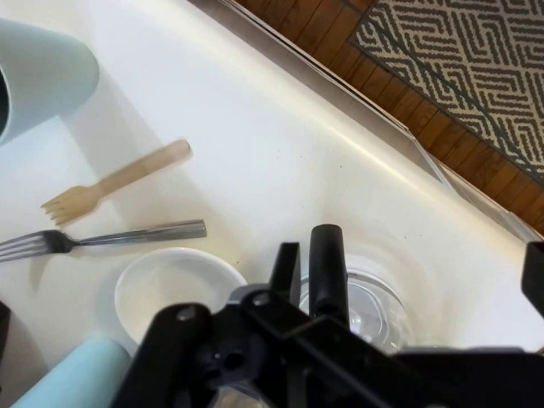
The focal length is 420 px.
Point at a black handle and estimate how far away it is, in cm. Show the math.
Position in the image: (328, 268)
Opposite edges: (308, 276), (346, 275)
Apparent span = √((346 − 308)² + (276 − 275)²) = 38 px
Physical span ≈ 2.9 cm
Depth = focal length × physical span / apparent span = 420 × 2.9 / 38 = 32.1 cm
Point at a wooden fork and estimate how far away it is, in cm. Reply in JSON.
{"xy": [73, 204], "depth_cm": 39.7}
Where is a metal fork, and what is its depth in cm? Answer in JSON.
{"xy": [49, 241], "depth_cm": 41.0}
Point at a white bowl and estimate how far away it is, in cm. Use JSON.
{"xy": [177, 275], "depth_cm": 42.8}
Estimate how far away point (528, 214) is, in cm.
143.7
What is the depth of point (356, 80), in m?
1.248
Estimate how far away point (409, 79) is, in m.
1.247
